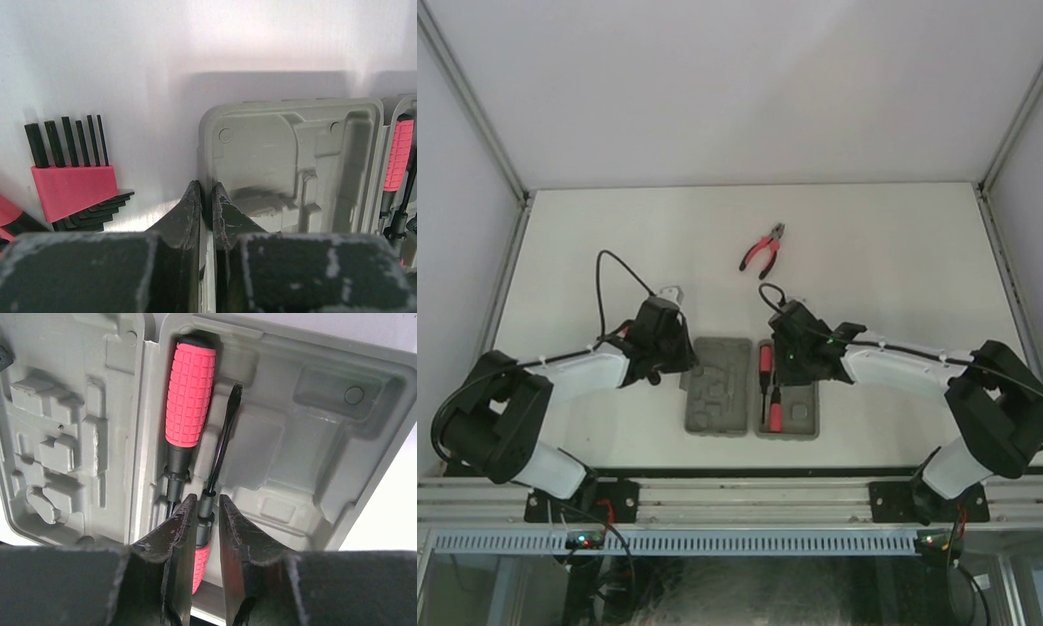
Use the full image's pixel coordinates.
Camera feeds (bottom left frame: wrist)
Operator: how much further does the gripper need to advance to be level with the thin screwdriver at (225, 433)
Measure in centimeters. A rough figure will do. Return JSON.
Robot: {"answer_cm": 2}
Operator: What's the forward offset of the red-handled driver at (189, 398) from the fingertips along the tool axis, in centimeters? A rough figure will do. Return JSON.
Robot: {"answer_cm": 3}
Operator: Hey, is the hand aimed at the red-handled driver at (189, 398) to within about 2 centimeters? Return JSON.
Robot: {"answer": false}
Operator: left/right distance from the fingertips to the thin screwdriver at (225, 433)
Measure in centimeters. A rough figure will do. Return JSON. Count left as positive.
Robot: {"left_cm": -1}
